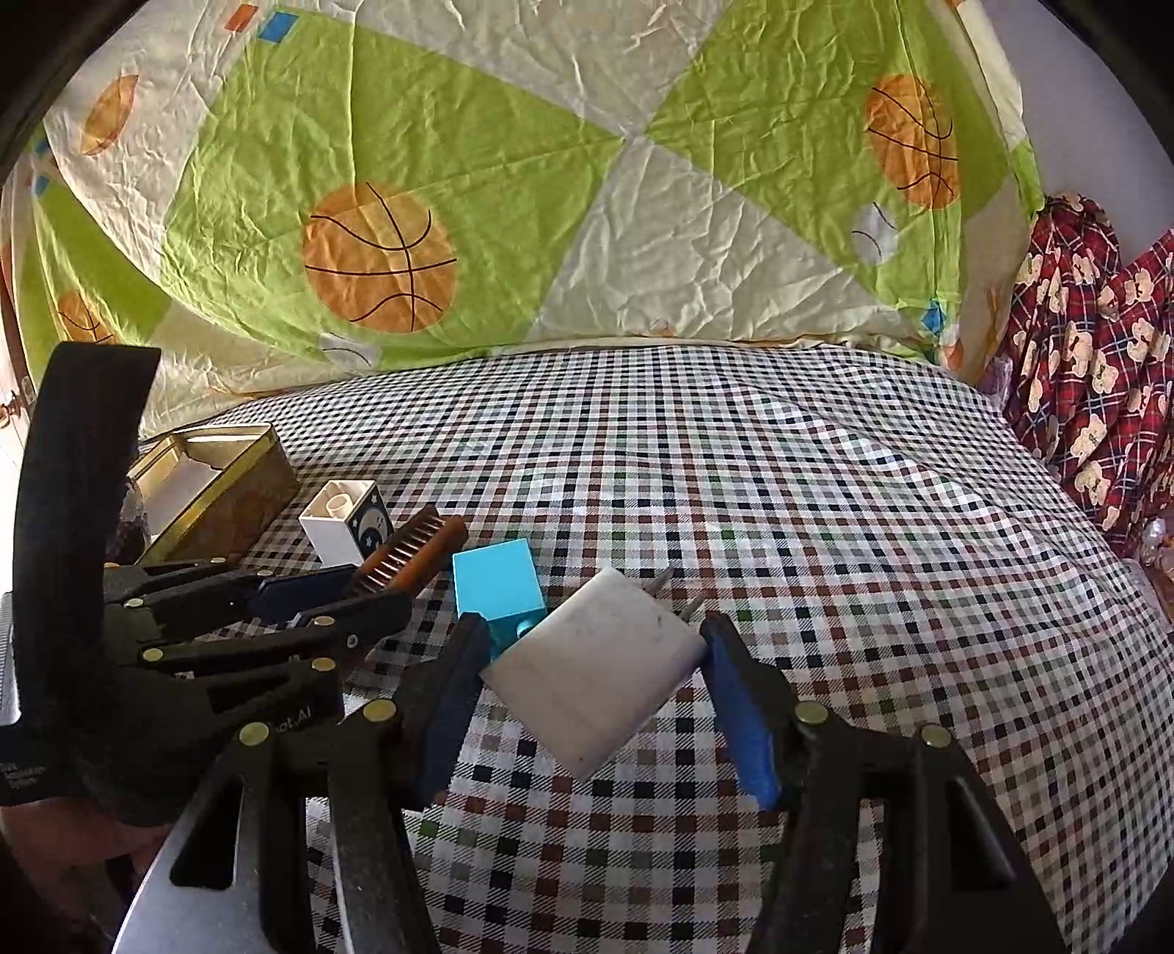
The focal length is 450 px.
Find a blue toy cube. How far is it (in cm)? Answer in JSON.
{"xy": [495, 577], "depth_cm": 16.3}
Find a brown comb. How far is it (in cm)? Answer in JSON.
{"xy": [417, 551], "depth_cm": 19.1}
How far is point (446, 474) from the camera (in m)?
0.277
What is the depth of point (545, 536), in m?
0.227
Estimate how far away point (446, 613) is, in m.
0.189
